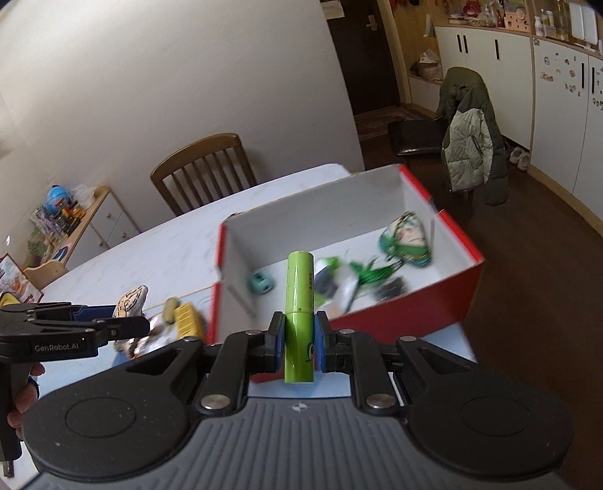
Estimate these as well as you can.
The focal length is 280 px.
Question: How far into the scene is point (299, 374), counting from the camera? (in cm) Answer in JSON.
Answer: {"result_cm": 12.5}

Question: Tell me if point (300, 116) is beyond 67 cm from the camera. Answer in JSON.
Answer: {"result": true}

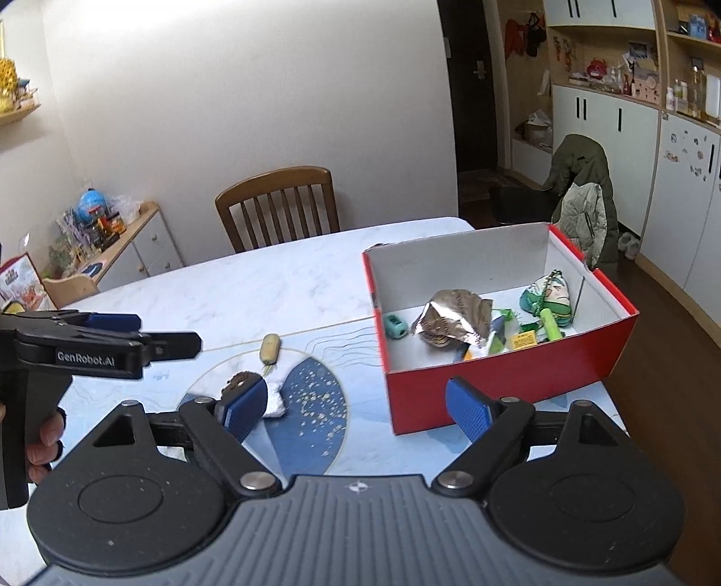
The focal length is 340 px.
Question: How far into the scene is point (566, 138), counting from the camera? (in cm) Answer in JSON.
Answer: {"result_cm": 124.7}

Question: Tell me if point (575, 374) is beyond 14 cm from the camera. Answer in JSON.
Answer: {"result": true}

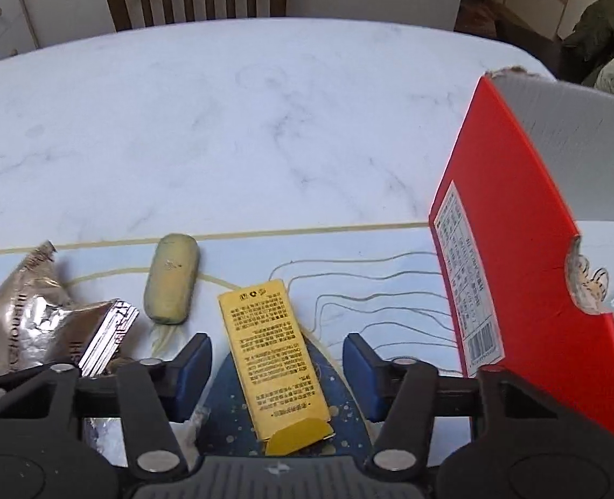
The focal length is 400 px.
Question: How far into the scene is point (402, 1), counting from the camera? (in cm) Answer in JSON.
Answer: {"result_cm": 99.8}

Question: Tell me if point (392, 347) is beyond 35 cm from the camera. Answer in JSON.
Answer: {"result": false}

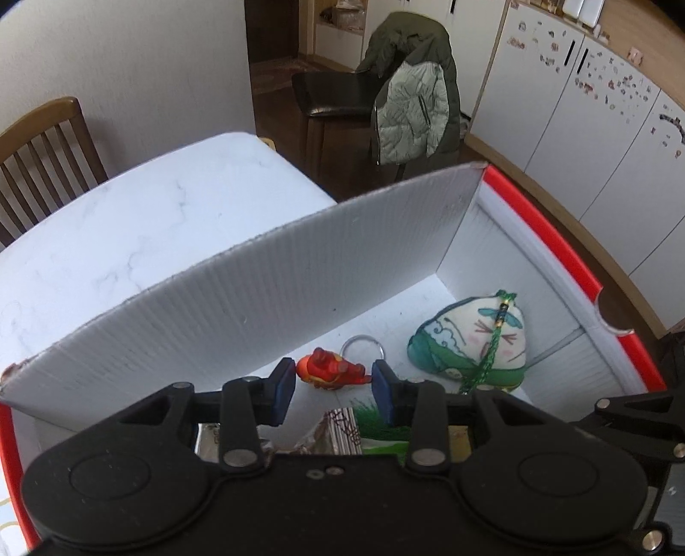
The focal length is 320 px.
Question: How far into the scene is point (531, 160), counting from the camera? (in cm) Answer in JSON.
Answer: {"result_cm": 133.0}

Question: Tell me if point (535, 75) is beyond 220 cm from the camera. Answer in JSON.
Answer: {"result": false}

